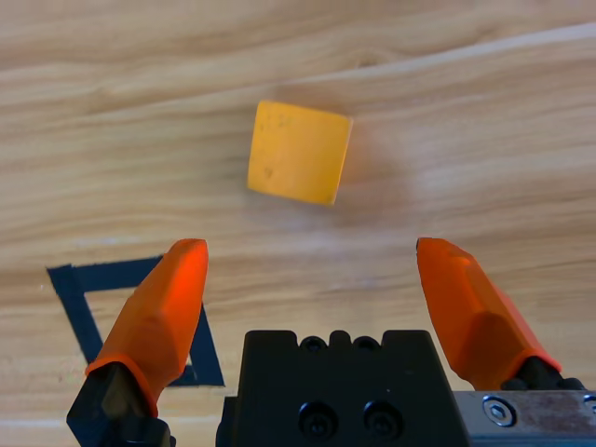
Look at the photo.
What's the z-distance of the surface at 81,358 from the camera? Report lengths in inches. 10.4
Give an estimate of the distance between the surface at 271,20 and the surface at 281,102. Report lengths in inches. 1.5
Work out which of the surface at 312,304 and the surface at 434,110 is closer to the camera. surface at 434,110
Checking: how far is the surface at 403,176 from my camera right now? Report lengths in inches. 7.5
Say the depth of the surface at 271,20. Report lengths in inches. 6.8
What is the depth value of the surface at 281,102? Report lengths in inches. 7.3
